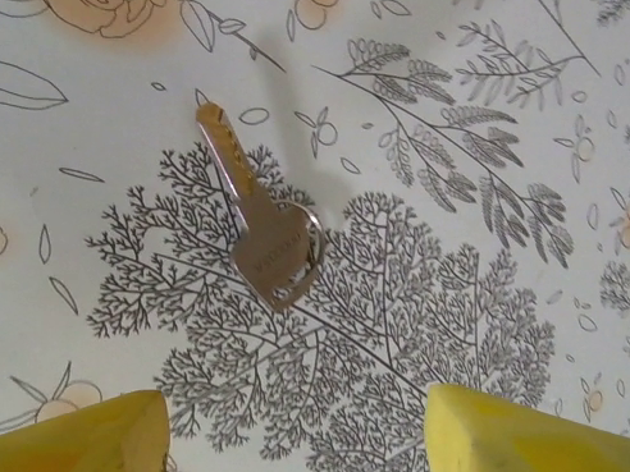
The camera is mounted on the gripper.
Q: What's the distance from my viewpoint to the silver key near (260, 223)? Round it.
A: ~12 centimetres.
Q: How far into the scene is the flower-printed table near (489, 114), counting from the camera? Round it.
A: ~15 centimetres.
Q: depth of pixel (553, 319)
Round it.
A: ~18 centimetres.
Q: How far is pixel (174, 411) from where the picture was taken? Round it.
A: ~12 centimetres.
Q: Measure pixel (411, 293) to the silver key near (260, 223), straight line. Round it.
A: ~5 centimetres.
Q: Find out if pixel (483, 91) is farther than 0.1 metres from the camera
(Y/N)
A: Y.
